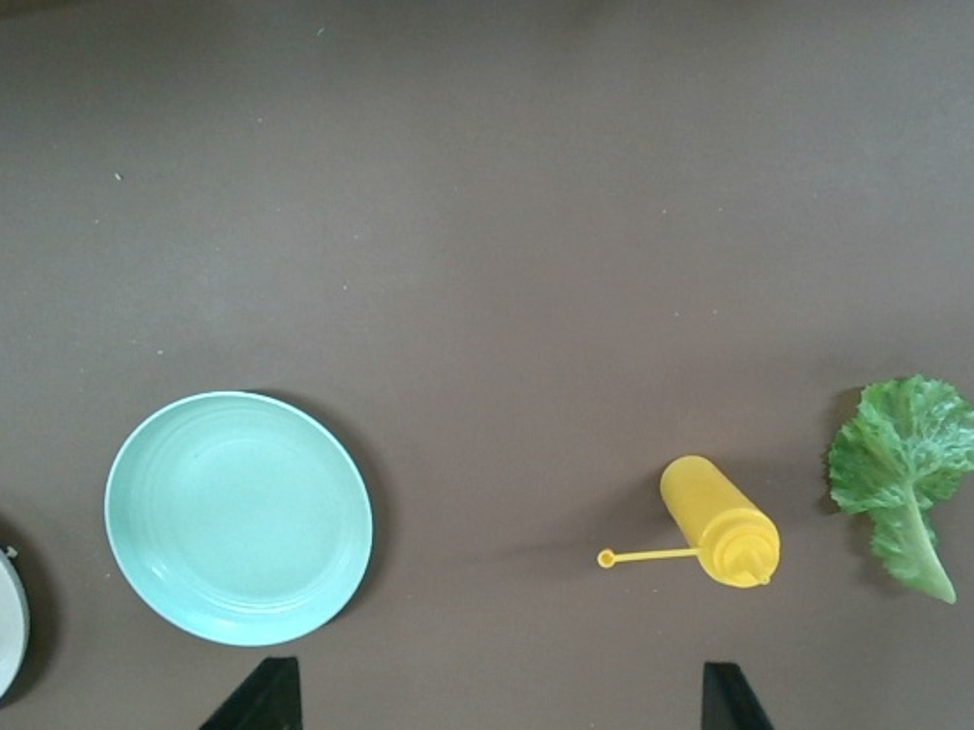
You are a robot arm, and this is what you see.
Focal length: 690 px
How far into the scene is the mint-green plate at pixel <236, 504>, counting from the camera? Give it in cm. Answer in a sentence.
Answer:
From the viewpoint of this photo, the mint-green plate at pixel <236, 504> is 52.6 centimeters away.
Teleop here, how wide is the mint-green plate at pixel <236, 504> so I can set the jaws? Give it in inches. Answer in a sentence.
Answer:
In reality, the mint-green plate at pixel <236, 504> is 7.8 inches wide.
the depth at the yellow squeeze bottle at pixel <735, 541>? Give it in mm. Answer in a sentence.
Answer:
From the lens, the yellow squeeze bottle at pixel <735, 541> is about 386 millimeters away.
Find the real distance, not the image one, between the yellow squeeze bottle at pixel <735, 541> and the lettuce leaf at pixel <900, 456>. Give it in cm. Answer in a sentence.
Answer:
A string stretched from the yellow squeeze bottle at pixel <735, 541> to the lettuce leaf at pixel <900, 456> would measure 20.2 centimeters.
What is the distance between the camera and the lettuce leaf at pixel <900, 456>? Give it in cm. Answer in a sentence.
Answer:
The lettuce leaf at pixel <900, 456> is at a depth of 50.7 centimeters.
